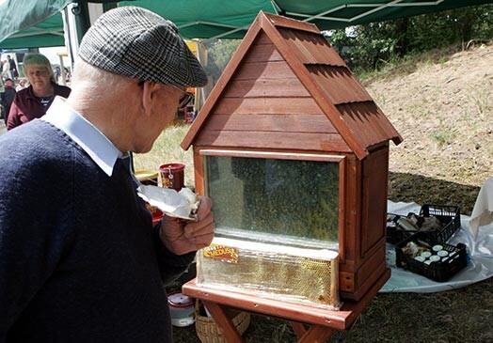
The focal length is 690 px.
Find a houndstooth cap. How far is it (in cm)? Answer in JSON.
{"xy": [141, 48], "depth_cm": 132.9}
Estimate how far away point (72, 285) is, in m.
1.303
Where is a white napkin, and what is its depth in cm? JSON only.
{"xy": [171, 200], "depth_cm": 154.8}
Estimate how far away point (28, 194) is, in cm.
123.2
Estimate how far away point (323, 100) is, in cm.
194.4
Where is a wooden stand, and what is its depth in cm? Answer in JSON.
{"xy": [284, 310], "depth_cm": 206.8}
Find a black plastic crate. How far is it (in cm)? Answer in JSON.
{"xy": [433, 267], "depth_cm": 323.1}
